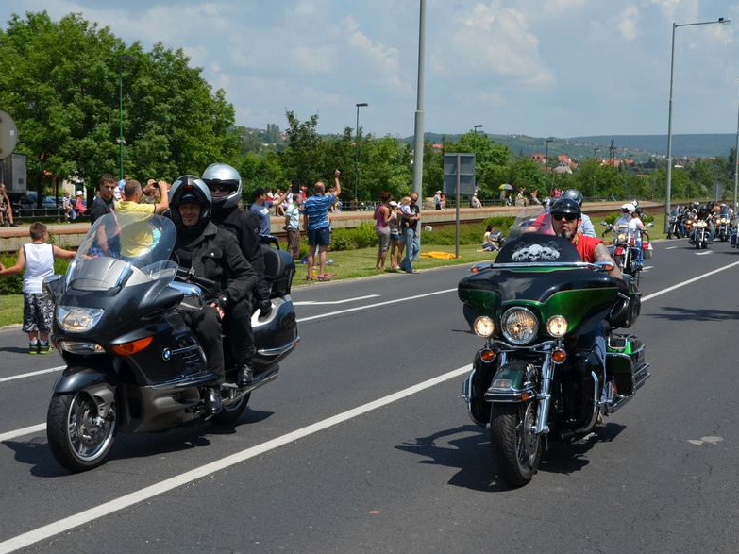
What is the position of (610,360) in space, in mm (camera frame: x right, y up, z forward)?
(1639, -572, 6874)

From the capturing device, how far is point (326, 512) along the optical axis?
18.0 ft

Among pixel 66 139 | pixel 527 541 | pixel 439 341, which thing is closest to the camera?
pixel 527 541

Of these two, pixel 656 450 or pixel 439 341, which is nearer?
pixel 656 450

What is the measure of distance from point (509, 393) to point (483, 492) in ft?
2.18

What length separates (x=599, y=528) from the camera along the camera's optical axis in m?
5.23

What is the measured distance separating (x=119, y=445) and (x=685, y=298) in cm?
1344

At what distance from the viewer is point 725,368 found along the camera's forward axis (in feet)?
34.6

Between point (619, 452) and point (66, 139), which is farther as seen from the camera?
point (66, 139)

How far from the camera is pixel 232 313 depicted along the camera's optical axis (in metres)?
7.04

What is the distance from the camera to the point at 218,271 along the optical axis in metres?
7.09

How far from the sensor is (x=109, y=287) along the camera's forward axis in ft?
20.4

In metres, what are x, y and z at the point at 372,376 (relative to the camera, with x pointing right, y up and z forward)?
(0.03, -0.96, 9.88)

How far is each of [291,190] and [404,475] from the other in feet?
52.5

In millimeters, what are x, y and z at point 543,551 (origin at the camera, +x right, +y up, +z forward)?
(837, -1324, 4878)

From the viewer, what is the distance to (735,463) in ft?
21.7

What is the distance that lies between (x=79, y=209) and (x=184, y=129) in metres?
16.4

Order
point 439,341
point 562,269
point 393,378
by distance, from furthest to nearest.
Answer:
point 439,341
point 393,378
point 562,269

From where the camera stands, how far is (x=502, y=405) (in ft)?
19.0

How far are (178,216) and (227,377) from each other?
1200mm

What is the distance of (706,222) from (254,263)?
111 feet

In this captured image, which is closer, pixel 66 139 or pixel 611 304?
pixel 611 304

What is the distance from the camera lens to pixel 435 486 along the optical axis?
605 cm
